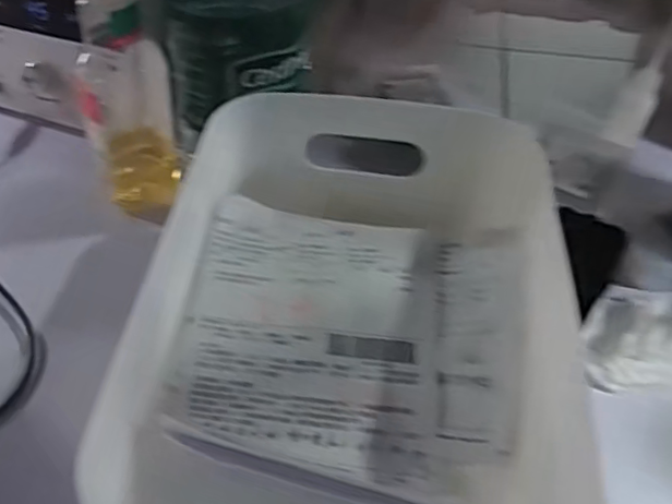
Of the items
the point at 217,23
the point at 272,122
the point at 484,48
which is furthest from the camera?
the point at 484,48

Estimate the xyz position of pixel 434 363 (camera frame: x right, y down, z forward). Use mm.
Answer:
(53, 64, 405)

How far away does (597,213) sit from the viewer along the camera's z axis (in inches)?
20.16

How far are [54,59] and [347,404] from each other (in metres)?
0.376

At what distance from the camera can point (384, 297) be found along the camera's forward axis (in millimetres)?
422

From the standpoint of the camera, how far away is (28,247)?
1.530ft

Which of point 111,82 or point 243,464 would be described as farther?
point 111,82

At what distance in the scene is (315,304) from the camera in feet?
1.365

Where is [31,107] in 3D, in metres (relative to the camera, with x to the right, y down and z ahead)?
(-0.286, -0.136, 0.546)

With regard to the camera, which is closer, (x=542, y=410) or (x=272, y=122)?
(x=542, y=410)

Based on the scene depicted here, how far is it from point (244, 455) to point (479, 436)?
12.4 cm

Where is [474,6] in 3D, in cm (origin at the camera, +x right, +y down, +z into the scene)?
(14.7, -27.8, 75.5)

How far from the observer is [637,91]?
566 millimetres

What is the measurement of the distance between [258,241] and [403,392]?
129 mm

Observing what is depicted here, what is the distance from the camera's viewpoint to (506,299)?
404mm

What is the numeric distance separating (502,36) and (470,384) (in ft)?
1.458

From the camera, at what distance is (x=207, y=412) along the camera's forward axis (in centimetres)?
36.9

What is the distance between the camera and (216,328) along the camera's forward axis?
39.6 centimetres

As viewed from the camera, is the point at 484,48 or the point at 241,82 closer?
the point at 241,82

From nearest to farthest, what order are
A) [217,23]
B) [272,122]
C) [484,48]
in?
[217,23] → [272,122] → [484,48]

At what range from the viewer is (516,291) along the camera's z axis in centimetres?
40.3

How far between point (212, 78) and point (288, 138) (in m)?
0.067

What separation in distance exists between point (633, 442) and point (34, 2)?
0.520m
